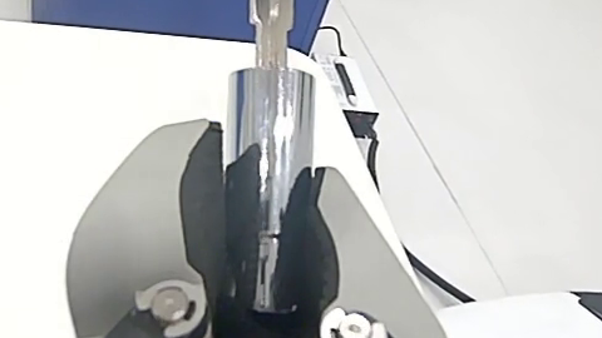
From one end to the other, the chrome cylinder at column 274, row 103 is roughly 49 millimeters.
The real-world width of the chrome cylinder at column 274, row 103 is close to 16 millimeters.
